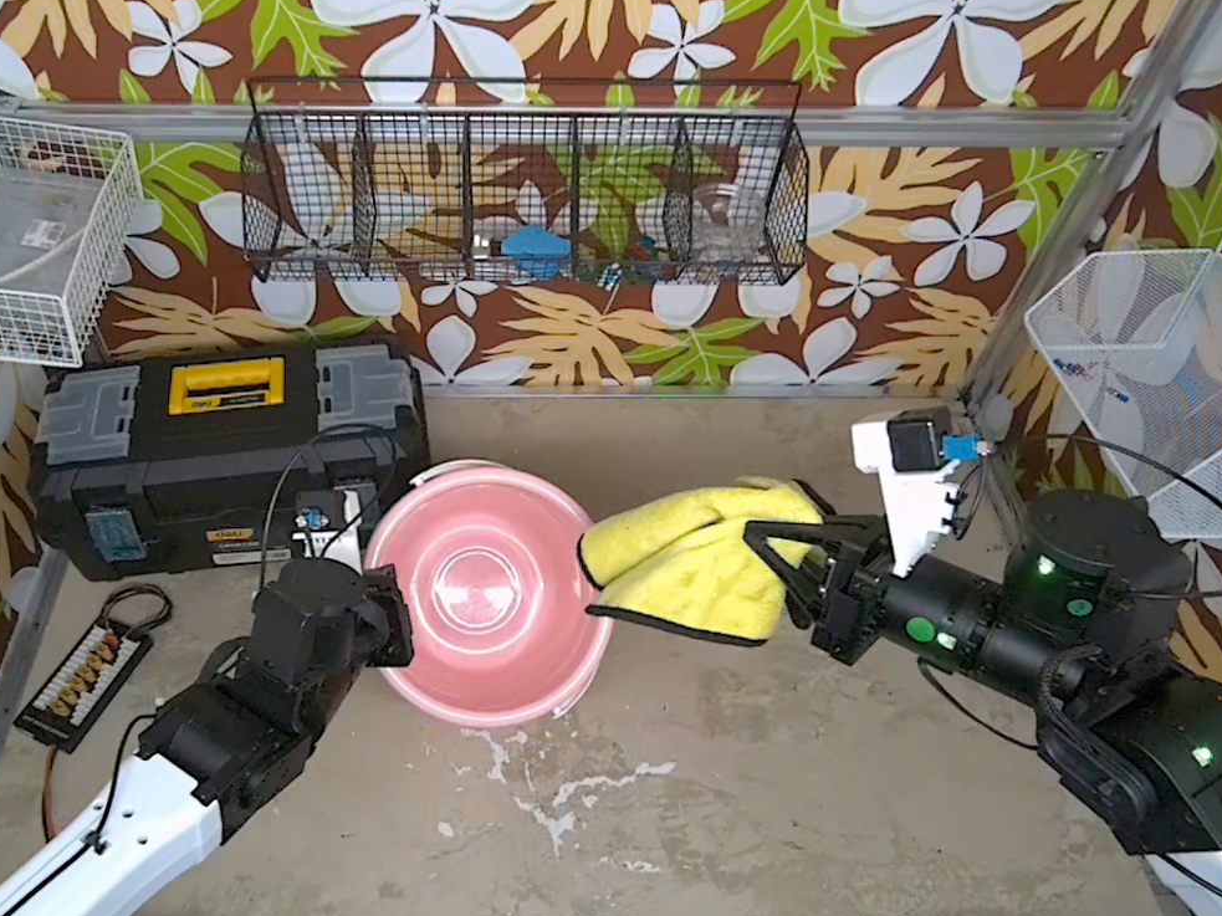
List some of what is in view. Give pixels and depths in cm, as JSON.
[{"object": "blue item in basket", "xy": [536, 250], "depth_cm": 96.2}, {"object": "white wire basket", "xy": [4, 238], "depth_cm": 87.0}, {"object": "black wire basket", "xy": [471, 178], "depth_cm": 98.7}]
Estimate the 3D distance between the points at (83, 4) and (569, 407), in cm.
70.7
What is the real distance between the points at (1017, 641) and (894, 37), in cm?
67.7
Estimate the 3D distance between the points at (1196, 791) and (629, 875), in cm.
52.0
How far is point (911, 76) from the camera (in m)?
0.932
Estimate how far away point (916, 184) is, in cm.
102.8
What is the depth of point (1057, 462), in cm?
111.6
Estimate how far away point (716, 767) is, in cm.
91.2
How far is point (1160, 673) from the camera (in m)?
0.470
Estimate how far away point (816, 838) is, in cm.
86.3
